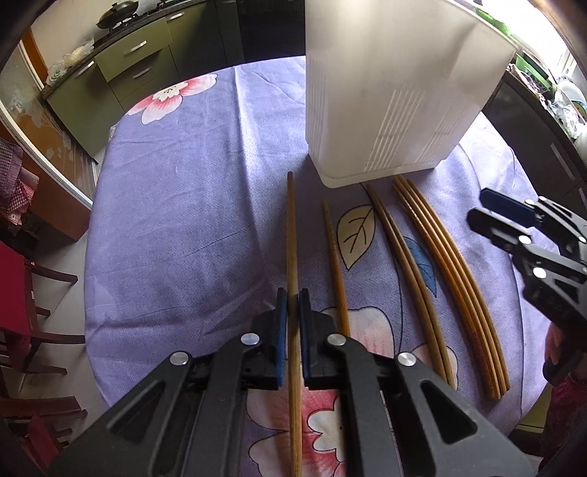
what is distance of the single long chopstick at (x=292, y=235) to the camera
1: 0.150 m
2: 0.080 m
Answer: 1
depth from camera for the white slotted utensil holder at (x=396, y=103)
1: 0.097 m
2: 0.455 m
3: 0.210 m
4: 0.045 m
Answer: 1
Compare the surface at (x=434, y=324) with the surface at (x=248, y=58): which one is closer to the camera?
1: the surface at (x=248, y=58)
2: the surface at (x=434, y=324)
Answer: 2
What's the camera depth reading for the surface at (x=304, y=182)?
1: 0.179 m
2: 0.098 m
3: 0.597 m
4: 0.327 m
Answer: 1
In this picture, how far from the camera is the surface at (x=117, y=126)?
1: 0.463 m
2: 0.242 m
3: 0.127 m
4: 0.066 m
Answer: 2
